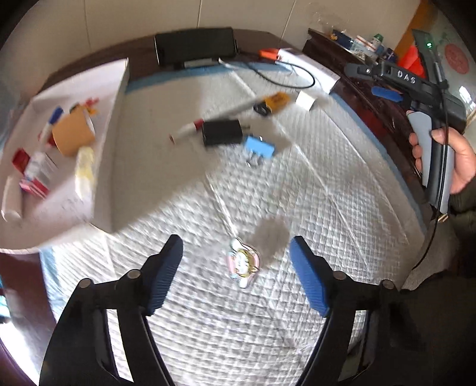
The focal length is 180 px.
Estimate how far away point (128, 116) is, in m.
0.201
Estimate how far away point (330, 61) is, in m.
0.564
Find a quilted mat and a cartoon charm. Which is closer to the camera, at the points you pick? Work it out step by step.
Quilted mat: pixel (312, 193), depth ≈ 19.5 cm
Cartoon charm: pixel (243, 264), depth ≈ 15.0 cm
Depths: 15.0 < 19.5
Answer: cartoon charm
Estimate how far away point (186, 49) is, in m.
0.247
